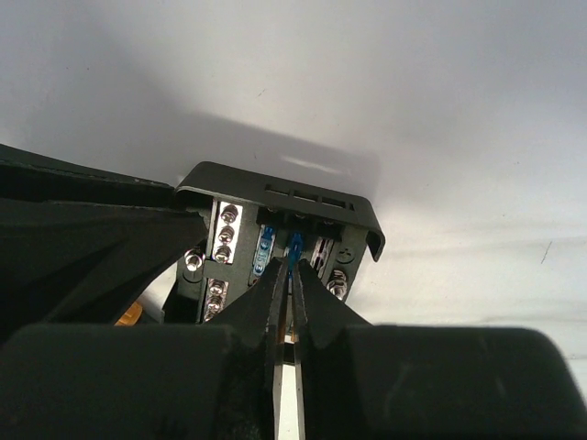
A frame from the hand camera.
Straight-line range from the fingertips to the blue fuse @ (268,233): 0.6 inches.
